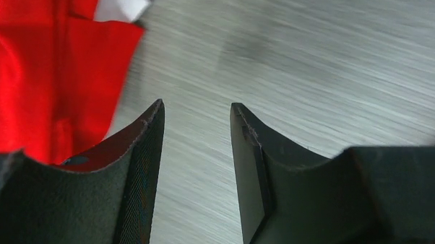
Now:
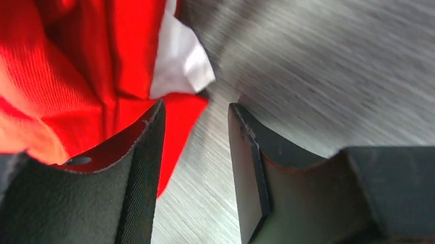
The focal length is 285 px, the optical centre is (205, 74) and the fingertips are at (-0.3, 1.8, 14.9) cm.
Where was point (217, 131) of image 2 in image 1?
[157, 58]
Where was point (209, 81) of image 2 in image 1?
[145, 9]
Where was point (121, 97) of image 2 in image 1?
[72, 17]
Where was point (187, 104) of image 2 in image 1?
[124, 33]
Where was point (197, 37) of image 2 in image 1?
out of view
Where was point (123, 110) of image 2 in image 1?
[72, 29]
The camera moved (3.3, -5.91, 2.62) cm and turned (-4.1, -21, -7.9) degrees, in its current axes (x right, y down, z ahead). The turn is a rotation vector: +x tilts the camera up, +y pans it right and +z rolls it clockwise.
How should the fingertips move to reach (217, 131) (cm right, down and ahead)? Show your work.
Same point in image 1: (157, 58)
Lens distortion: small
Without the rotation = (157, 58) rotated by (4.1, 21, 7.9) degrees = (267, 38)
Disparity in y = 38 - 131 = -93 px
Pixels from centre = 38 - 74 = -36 px
Depth = (focal length * move down - pixels from centre * move ahead) / disparity = (285 * (-5.91) - (-36) * 2.62) / (-93) = (-1684.35 - (-94.32)) / (-93) = -1590.03 / (-93) = 17.1 cm
Right of the camera = (x - centre x) * depth / focal length = (217 - 205) * 17.1 / 285 = 0.7 cm
Down from the camera = (y - centre y) * depth / focal length = (131 - 74) * 17.1 / 285 = 3.4 cm
From the fingertips = (right, down, depth) - fingertips = (0.7, 3.4, 17.1) - (-0.3, 1.8, 14.9) = (1.0, 1.6, 2.2) cm
Would closing now pinch that exact spot? no
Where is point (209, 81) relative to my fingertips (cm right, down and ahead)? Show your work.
Same point in image 1: (145, 9)
Lens distortion: small
Without the rotation = (145, 9) rotated by (4.1, 21, 7.9) degrees = (261, -13)
Disparity in y = -13 - 81 = -94 px
Pixels from centre = -13 - 74 = -87 px
Depth = (focal length * move down - pixels from centre * move ahead) / disparity = (285 * (-5.91) - (-87) * 2.62) / (-94) = (-1684.35 - (-227.94)) / (-94) = -1456.41 / (-94) = 15.5 cm
Right of the camera = (x - centre x) * depth / focal length = (209 - 205) * 15.5 / 285 = 0.2 cm
Down from the camera = (y - centre y) * depth / focal length = (81 - 74) * 15.5 / 285 = 0.4 cm
From the fingertips = (right, down, depth) - fingertips = (0.2, 0.4, 15.5) - (-0.3, 1.8, 14.9) = (0.5, -1.4, 0.6) cm
Would closing now pinch that exact spot? maybe
